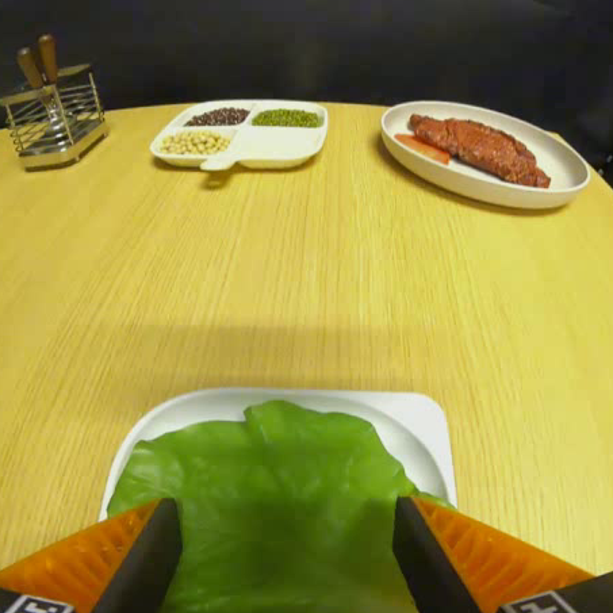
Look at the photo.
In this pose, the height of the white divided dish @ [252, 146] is 2.1 cm.
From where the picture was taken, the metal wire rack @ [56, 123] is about 36.1 cm away.
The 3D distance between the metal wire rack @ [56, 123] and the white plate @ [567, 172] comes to 51.1 cm.
